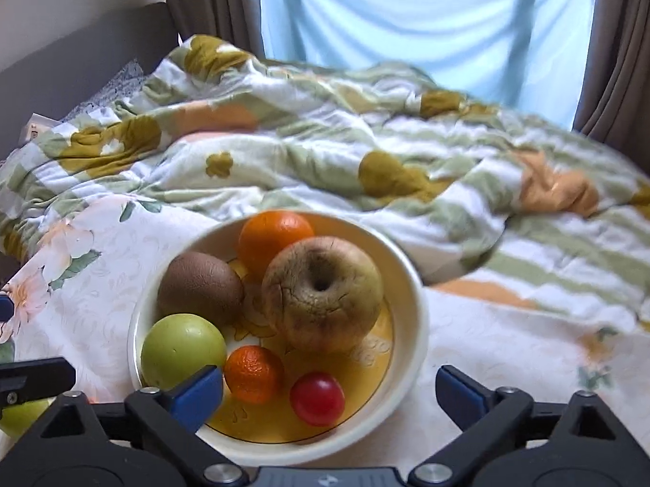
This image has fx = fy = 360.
[INFO] the wrinkled brown apple at (322, 292) depth value: 19.6 cm
[INFO] the small red fruit at (317, 398) depth value: 18.7 cm
[INFO] the cream bowl at (411, 297) depth value: 22.6 cm
[INFO] the green apple at (183, 350) depth value: 18.4 cm
[INFO] the kiwi at (199, 288) depth value: 22.7 cm
[INFO] the small mandarin at (252, 374) depth value: 19.3 cm
[INFO] line length the cream bowl at (411, 297) to the small red fruit at (317, 398): 8.8 cm
